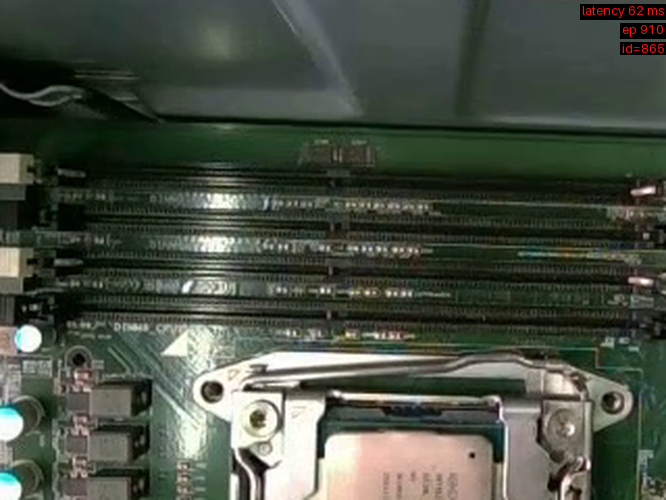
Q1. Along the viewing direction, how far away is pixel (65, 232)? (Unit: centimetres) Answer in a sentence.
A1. Pixel (65, 232) has a depth from the camera of 19.8 centimeters.

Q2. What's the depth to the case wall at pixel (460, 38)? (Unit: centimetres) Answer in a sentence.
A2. Relative to the camera, the case wall at pixel (460, 38) sits at a depth of 11.4 centimeters.

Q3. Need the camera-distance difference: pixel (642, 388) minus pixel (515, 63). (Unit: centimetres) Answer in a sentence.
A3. Along the optical axis, pixel (642, 388) is offset behind pixel (515, 63) by 6.0 centimeters.

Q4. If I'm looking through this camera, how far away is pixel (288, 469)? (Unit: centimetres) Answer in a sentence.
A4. By my estimate, pixel (288, 469) is 19.2 centimeters from the camera.

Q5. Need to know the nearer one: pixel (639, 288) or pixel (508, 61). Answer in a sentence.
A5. Pixel (639, 288) and pixel (508, 61) differ in depth, and the closer of them is pixel (508, 61).

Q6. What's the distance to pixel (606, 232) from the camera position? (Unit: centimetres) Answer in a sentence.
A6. In camera coordinates, pixel (606, 232) has a depth of 18.5 centimeters.

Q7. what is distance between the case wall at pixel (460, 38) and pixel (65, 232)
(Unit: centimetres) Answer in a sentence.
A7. As the crow flies, the case wall at pixel (460, 38) to pixel (65, 232) is 11.7 centimeters.

